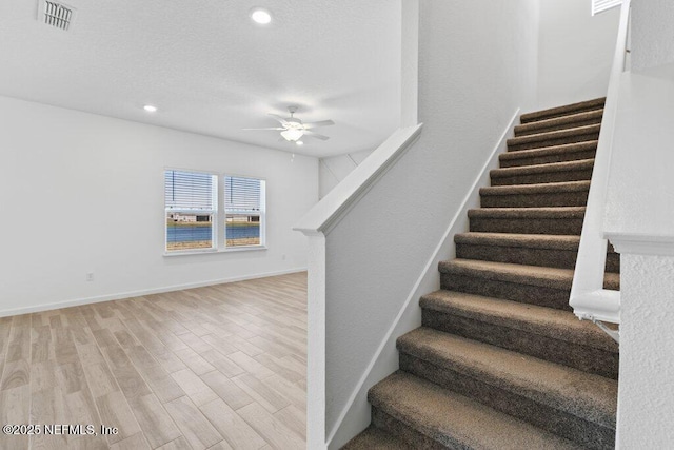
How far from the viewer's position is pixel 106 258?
14.6ft

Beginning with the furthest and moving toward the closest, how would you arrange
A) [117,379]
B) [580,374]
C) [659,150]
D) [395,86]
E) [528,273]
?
[395,86]
[117,379]
[528,273]
[580,374]
[659,150]

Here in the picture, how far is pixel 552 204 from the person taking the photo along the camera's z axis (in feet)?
6.66

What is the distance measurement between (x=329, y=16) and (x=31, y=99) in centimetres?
416

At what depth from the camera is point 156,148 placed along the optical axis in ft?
16.1

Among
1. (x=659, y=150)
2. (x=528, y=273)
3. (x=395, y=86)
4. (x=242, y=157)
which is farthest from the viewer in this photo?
(x=242, y=157)

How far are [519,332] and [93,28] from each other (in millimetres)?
3720

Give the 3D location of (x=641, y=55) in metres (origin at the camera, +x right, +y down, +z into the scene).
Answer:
(1.09, -0.61, 1.06)

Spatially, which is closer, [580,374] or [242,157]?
[580,374]

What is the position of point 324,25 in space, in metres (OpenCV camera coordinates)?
(-0.10, -1.64, 2.43)

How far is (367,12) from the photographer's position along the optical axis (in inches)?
89.4

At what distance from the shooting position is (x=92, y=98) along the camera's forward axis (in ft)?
12.5

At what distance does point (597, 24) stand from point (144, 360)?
247 inches

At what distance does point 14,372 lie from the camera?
7.73 ft

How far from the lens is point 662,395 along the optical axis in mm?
553

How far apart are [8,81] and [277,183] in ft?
13.5

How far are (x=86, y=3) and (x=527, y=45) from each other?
4344 mm

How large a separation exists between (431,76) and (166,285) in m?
5.09

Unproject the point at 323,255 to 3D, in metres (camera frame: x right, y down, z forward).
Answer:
(-0.06, 0.13, 1.24)

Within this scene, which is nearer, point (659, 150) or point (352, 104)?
point (659, 150)

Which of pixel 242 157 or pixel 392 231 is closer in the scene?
pixel 392 231

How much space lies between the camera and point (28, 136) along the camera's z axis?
3854mm

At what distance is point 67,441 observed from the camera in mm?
1645
